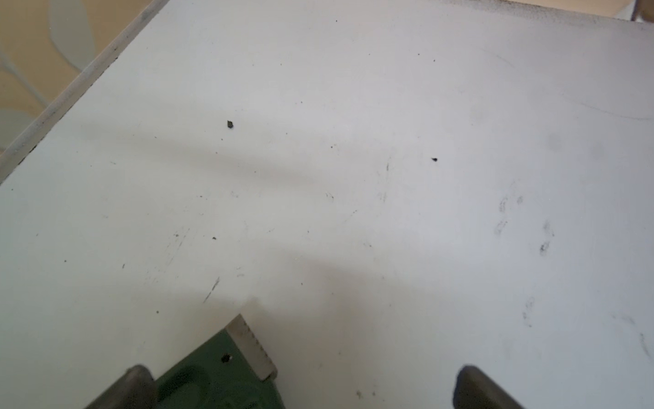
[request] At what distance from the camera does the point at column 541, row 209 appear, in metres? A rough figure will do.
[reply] The camera is 0.20 m from the point at column 541, row 209.
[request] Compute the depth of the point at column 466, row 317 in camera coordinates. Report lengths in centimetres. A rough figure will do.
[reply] Depth: 16 cm.
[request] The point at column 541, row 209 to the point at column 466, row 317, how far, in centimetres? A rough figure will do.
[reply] I'd say 9 cm.
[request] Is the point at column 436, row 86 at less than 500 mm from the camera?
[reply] Yep.
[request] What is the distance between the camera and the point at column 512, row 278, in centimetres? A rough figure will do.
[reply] Close to 17 cm.
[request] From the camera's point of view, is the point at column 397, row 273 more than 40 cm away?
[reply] Nope.
